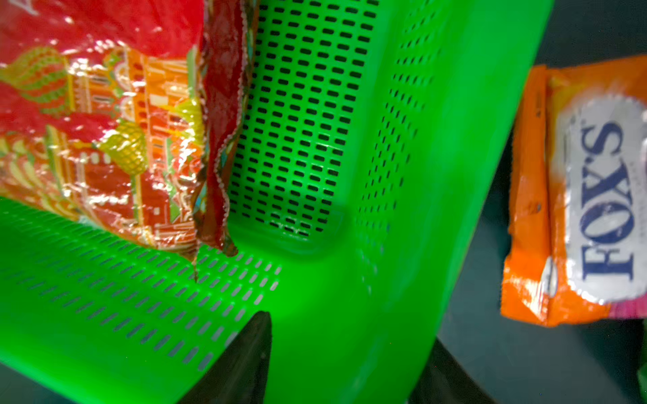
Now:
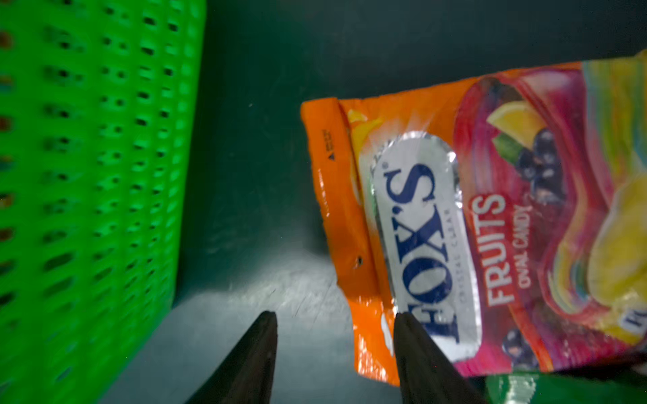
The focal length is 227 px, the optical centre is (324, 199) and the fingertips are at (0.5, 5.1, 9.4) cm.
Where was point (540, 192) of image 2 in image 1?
out of view
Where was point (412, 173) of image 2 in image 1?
[603, 129]
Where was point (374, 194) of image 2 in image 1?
[568, 146]
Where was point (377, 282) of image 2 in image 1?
[550, 226]
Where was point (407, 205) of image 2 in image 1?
[598, 156]
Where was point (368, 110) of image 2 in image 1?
[569, 77]
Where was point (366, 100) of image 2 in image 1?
[565, 69]
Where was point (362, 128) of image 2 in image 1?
[564, 92]
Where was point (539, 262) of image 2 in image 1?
out of view
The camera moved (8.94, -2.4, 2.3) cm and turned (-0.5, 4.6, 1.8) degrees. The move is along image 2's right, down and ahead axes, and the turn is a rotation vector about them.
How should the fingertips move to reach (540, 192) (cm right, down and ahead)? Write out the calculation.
Match in image 1: out of view, so can't triangulate
Depth ≈ 8.3 cm
Right of the camera = (x − centre x) × depth ÷ focal length = (540 − 324) × 8.3 ÷ 227 = 7.9 cm
Down from the camera = (y − centre y) × depth ÷ focal length = (192 − 199) × 8.3 ÷ 227 = -0.3 cm
Offset = (right, down, depth) − fingertips = (7.9, -0.3, 8.3) − (0.5, 5.1, 9.4) = (7.4, -5.4, -1.1) cm
If I closed now, would that point be between the fingertips? no
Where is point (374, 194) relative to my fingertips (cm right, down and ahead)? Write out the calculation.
Match in image 1: (568, 146)
Lens distortion: small
Corrected for the turn = (568, 146) rotated by (0.5, -4.6, -1.8) degrees = (531, 141)
Disparity in x = 531 − 374 = 157 px
Pixels from centre = 531 − 324 = 207 px
Depth = (focal length × move right − pixels from centre × move ahead) ÷ disparity = (227 × 8.94 − 207 × 2.3) ÷ 157 = (2029.38 − 476.1) ÷ 157 = 1553.28 ÷ 157 = 9.9 cm
Right of the camera = (x − centre x) × depth ÷ focal length = (374 − 324) × 9.9 ÷ 227 = 2.2 cm
Down from the camera = (y − centre y) × depth ÷ focal length = (194 − 199) × 9.9 ÷ 227 = -0.2 cm
Offset = (right, down, depth) − fingertips = (2.2, -0.2, 9.9) − (0.5, 5.1, 9.4) = (1.7, -5.3, 0.5) cm
If I closed now, would that point be between the fingertips? no
